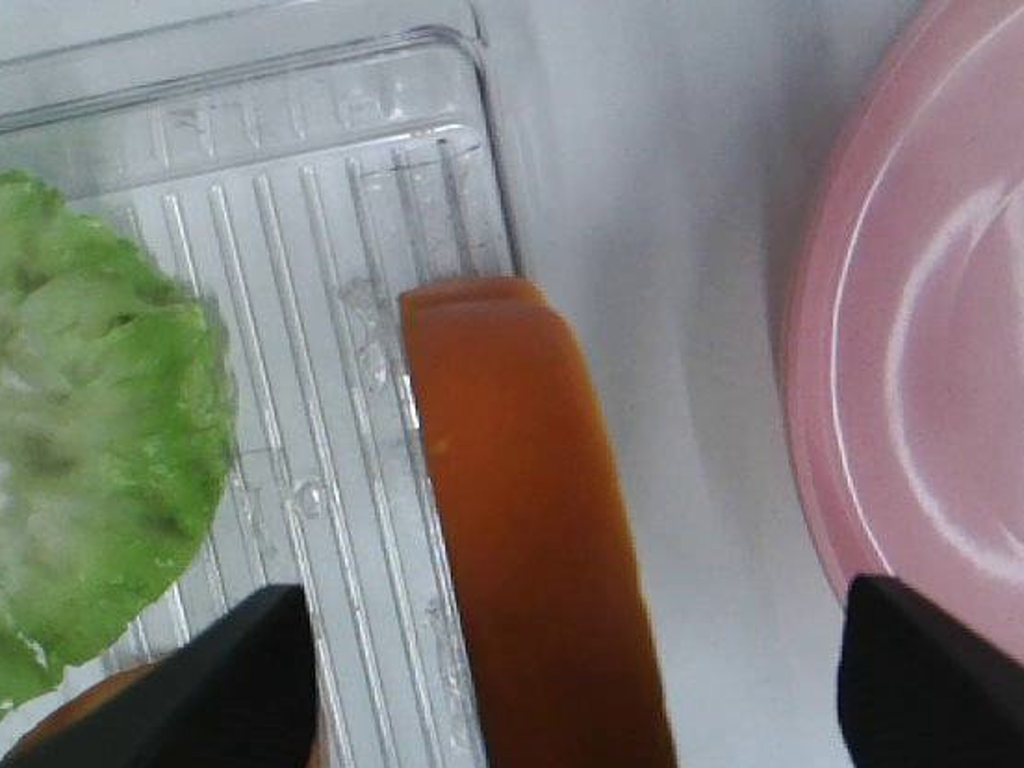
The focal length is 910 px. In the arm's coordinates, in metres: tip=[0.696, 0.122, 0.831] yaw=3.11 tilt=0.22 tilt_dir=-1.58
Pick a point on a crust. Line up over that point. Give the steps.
Crust: pixel (540, 557)
Where the gripper would land: (573, 645)
Gap right in the image ≈ -0.004 m
Gap up in the image ≈ 0.022 m
Image right, in the arm's axes = (cos(yaw), sin(yaw)) = (cos(3.11), sin(3.11)) = (-1.000, 0.032)
Image up, in the arm's axes = (-sin(yaw), cos(yaw)) = (-0.032, -1.000)
Move = gap right * image right + gap up * image up = -0.004 * (-1.000, 0.032) + 0.022 * (-0.032, -1.000) = (0.003, -0.022) m
Goal = tip + move = (0.696, 0.122) + (0.003, -0.022) = (0.699, 0.100) m
Length of the move = sqrt(0.003^2 + (-0.022)^2) = 0.022 m
Lined up to begin with (within 0.02 m)? 0.022 >= 0.02, so no
